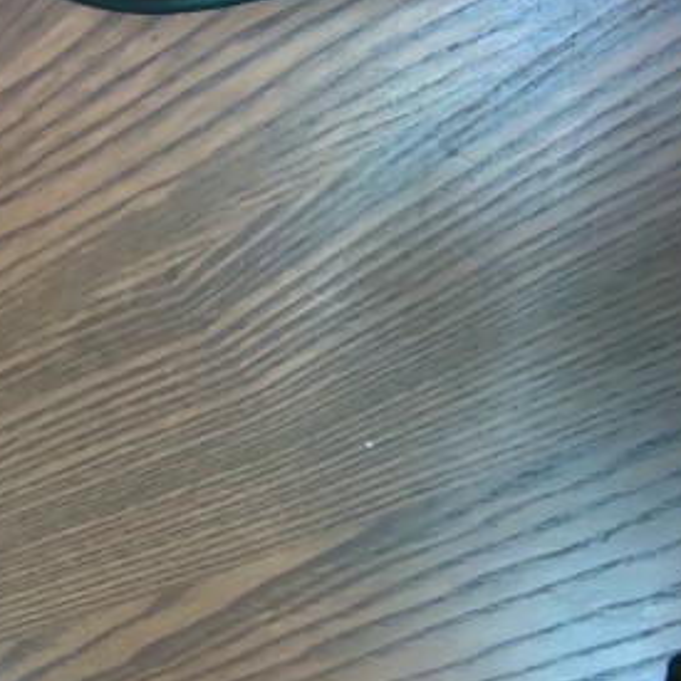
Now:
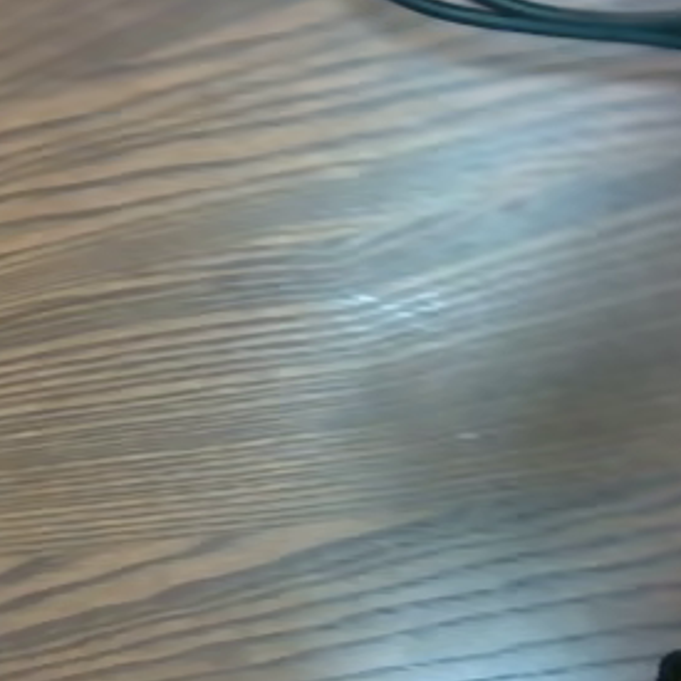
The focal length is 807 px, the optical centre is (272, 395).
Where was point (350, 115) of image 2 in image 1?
[141, 133]
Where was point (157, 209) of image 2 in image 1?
out of view
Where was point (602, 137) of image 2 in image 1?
[408, 77]
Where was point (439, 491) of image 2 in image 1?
[361, 506]
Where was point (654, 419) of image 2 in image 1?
[564, 382]
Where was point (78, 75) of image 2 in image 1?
out of view
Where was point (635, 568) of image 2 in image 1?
[590, 546]
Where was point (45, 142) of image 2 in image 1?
out of view
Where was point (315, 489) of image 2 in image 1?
[240, 528]
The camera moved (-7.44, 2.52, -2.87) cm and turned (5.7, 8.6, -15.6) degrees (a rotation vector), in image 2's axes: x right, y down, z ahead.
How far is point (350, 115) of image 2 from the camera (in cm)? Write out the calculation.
Same point in image 1: (141, 133)
Lens distortion: small
Without the rotation = (141, 133) rotated by (-5.7, -8.6, 15.6) degrees = (86, 171)
Shift in x = 86 - 350 = -264 px
Pixels from centre = 86 - 272 = -186 px
Depth = (focal length * move right - pixels from centre * move ahead) / shift = (807 * (-7.44) - (-186) * (-2.87)) / (-264) = (-6004.08 - 533.82) / (-264) = -6537.9 / (-264) = 24.8 cm
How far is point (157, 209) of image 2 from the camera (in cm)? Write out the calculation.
Same point in image 1: out of view, so can't triangulate
Depth by eye ≈ 26.9 cm
